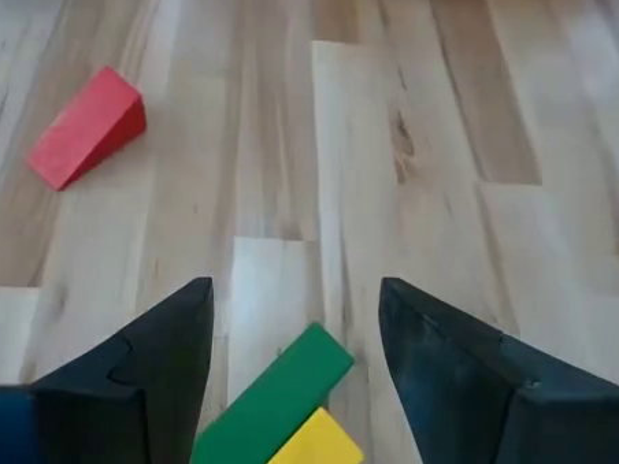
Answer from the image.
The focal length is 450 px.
Operator: Which horizontal direction in the frame leads the red block at pixel (100, 122) to the green block at pixel (244, 438)?
Robot: right
Operator: Answer up or down. In the frame, which way is the green block at pixel (244, 438) from the red block at pixel (100, 122)?
Robot: down
Operator: Is the red block at pixel (100, 122) narrower than 0.05 m or not? (yes/no)
Robot: Yes.
